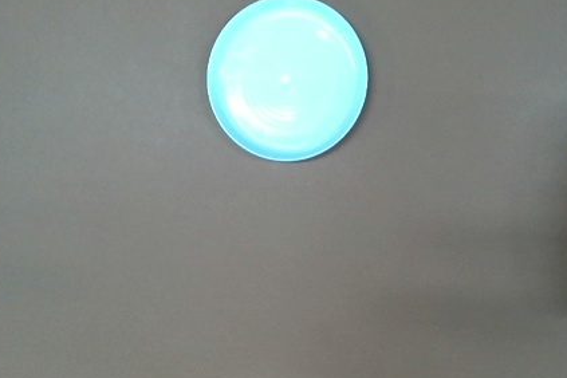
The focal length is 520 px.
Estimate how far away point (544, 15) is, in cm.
58.0
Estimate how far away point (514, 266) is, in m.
0.620
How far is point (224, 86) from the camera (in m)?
0.614
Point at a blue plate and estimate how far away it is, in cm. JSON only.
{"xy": [288, 62], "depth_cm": 60.5}
